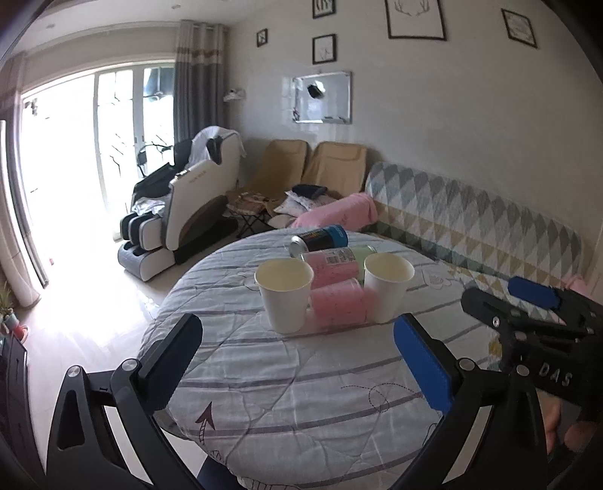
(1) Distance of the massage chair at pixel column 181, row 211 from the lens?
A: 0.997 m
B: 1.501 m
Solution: B: 1.501 m
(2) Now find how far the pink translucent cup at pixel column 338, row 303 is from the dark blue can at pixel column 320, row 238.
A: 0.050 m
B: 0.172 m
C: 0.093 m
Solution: B: 0.172 m
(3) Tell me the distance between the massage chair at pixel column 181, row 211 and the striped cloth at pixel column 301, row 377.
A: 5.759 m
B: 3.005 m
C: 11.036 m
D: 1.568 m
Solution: D: 1.568 m
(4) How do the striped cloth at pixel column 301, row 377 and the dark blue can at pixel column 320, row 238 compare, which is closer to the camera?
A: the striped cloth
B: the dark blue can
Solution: A: the striped cloth
